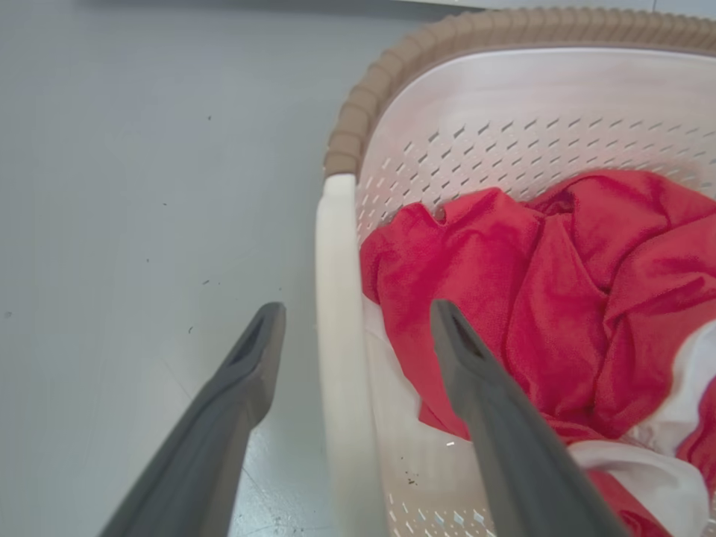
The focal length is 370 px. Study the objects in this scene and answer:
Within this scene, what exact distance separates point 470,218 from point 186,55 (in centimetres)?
24.5

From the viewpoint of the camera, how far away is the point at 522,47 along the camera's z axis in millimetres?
133

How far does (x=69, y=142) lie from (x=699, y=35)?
36.1 cm

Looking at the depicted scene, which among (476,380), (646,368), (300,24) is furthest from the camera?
(300,24)

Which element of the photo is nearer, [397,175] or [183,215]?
[397,175]

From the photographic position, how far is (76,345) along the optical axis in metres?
0.23

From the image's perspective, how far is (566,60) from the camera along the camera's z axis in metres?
0.14

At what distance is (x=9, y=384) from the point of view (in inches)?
8.89

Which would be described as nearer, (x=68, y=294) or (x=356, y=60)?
(x=68, y=294)

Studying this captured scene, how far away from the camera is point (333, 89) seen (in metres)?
0.28

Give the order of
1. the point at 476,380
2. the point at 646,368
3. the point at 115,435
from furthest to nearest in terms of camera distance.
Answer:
the point at 115,435
the point at 646,368
the point at 476,380

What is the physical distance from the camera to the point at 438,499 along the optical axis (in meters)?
0.22

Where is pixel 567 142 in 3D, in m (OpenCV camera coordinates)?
(0.114, -0.069, 0.196)

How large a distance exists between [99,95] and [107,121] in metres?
0.02

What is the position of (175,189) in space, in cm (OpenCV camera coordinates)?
(-13.0, -5.6, 25.8)

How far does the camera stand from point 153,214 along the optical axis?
253mm

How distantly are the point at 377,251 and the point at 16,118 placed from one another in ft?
0.90

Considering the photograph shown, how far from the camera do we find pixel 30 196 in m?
0.25

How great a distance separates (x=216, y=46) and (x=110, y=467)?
30.3cm

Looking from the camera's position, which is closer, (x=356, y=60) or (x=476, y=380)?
(x=476, y=380)

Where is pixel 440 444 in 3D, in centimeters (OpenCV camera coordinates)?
(5.1, 11.0, 23.1)

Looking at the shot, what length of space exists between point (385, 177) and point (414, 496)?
0.600 ft

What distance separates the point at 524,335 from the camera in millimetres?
215
